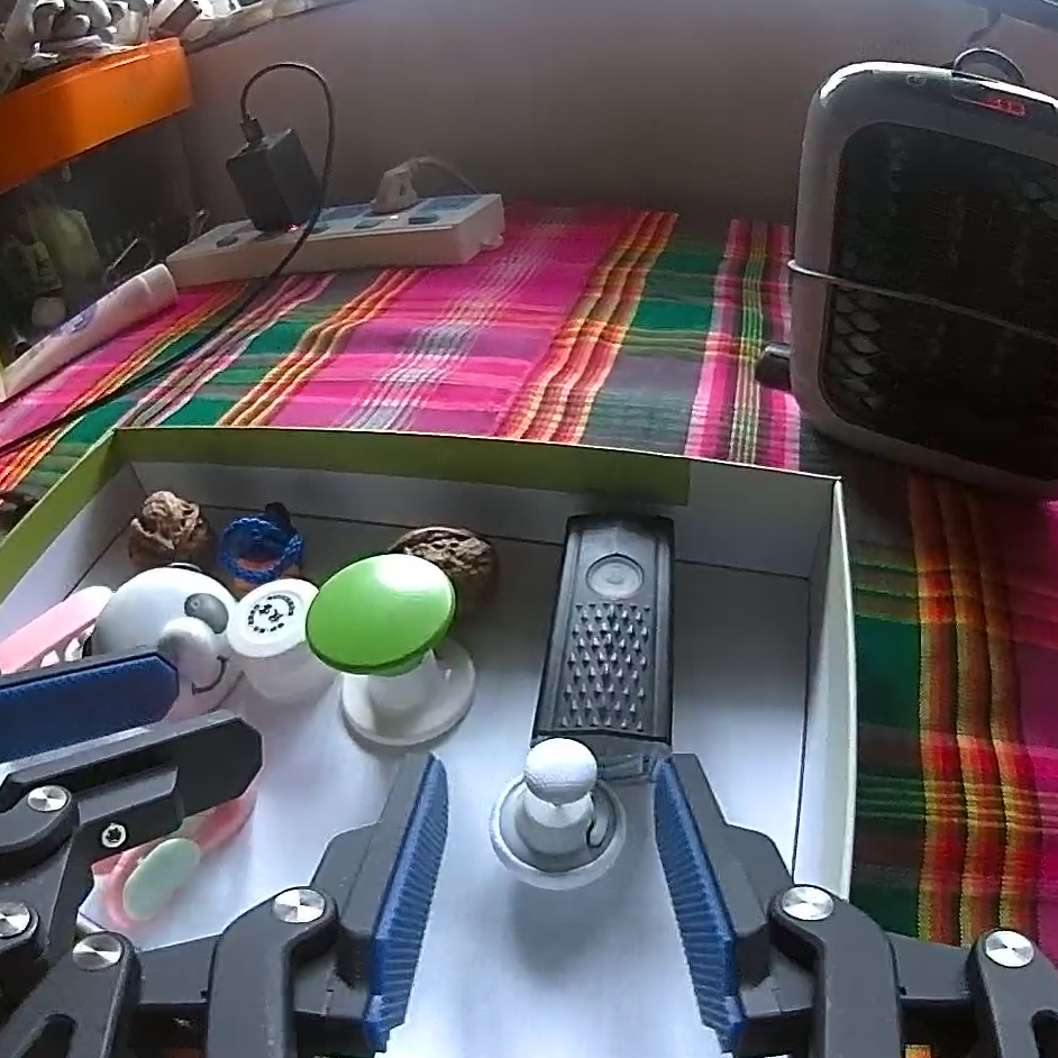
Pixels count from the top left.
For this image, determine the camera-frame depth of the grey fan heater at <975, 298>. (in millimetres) approximately 155 millimetres
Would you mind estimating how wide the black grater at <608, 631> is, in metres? approximately 0.025 metres
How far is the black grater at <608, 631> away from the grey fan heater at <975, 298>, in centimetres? approximately 14.3 centimetres
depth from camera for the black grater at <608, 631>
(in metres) approximately 0.145 metres
